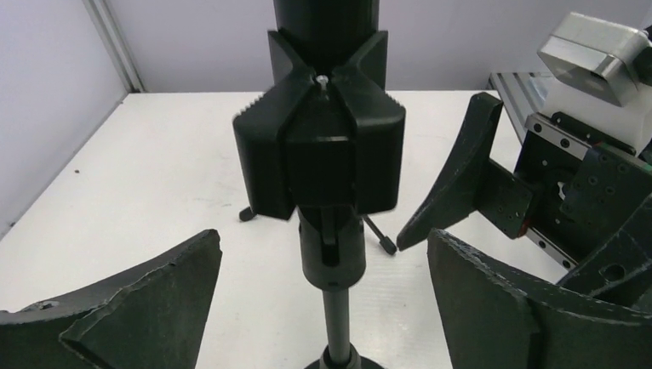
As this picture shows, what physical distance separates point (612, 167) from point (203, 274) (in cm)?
21.1

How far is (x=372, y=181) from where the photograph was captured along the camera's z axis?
90 millimetres

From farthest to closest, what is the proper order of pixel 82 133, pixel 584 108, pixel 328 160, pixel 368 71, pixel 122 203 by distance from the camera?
1. pixel 82 133
2. pixel 122 203
3. pixel 584 108
4. pixel 368 71
5. pixel 328 160

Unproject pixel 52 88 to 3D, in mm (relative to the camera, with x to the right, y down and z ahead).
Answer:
(-433, -151, 584)

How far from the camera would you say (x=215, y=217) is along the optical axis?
0.48m

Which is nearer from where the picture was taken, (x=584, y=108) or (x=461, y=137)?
(x=584, y=108)

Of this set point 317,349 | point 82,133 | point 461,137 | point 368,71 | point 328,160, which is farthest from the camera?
point 82,133

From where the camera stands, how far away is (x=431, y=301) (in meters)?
0.38

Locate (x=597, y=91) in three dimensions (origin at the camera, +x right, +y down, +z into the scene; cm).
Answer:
(14.3, -4.9, 19.3)

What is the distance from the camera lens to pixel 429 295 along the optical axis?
0.39 metres

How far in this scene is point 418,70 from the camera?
0.71m

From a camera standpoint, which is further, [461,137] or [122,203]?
[122,203]

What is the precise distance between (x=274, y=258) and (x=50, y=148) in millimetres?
425

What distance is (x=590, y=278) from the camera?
186 mm

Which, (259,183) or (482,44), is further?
(482,44)

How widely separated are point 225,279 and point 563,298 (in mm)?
386

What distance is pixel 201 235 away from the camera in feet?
0.44

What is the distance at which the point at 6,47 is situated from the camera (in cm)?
51.4

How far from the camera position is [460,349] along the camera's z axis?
0.11 meters

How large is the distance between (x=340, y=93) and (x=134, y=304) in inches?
2.80

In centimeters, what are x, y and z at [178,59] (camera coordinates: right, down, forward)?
(-29.5, -24.9, 74.2)

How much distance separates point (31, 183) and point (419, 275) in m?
0.57

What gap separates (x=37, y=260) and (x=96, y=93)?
35.2 cm
